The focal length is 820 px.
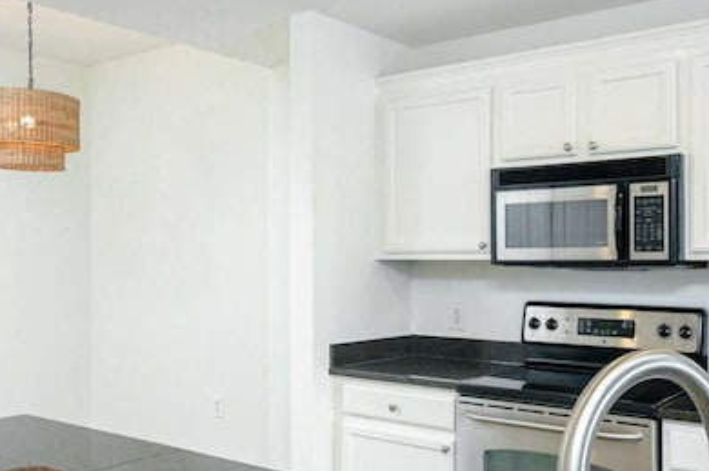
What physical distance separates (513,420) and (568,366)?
52 cm

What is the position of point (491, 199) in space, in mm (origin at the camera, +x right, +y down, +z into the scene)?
(541, -143, 3210)

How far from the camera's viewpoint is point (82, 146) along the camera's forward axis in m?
5.53

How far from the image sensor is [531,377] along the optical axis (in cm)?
307

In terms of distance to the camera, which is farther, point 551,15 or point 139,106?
point 139,106

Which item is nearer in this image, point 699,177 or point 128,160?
point 699,177

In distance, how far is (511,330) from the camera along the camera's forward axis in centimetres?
354

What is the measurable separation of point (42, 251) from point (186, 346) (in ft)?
3.92

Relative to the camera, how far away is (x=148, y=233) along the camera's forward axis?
5126mm

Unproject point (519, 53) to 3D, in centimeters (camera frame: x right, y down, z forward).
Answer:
(65, -71, 320)

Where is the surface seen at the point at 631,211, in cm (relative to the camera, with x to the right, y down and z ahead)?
(97, -8, 283)

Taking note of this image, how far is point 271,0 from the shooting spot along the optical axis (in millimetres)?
3192

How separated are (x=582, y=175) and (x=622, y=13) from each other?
0.75 metres

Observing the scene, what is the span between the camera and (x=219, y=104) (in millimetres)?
4672

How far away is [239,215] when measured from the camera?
4585mm

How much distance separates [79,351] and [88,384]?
0.23 meters

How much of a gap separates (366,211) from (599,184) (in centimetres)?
105

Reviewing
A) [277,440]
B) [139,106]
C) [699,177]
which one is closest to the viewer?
[699,177]

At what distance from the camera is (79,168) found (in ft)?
17.9

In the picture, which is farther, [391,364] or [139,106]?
[139,106]

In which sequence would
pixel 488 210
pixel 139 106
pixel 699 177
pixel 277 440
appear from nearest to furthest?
1. pixel 699 177
2. pixel 488 210
3. pixel 277 440
4. pixel 139 106

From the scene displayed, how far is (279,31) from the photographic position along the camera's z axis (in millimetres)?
3591

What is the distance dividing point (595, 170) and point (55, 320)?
12.3 feet
